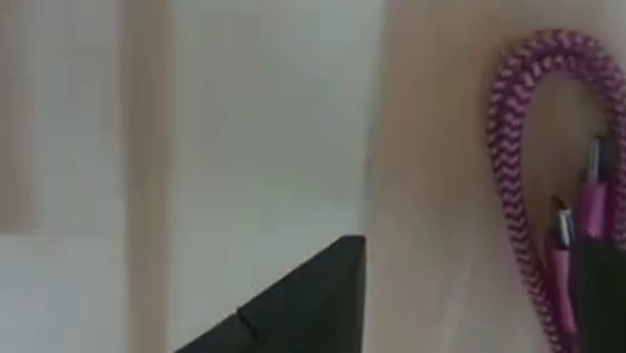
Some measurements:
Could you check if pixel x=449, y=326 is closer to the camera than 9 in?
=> Yes.
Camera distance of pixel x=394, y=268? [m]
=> 0.133 m.
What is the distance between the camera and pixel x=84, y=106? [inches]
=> 4.9 in.
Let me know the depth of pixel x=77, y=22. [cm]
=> 11.7 cm.
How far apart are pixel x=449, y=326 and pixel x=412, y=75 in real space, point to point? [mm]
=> 57 mm.
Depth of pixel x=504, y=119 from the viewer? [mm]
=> 115 mm.
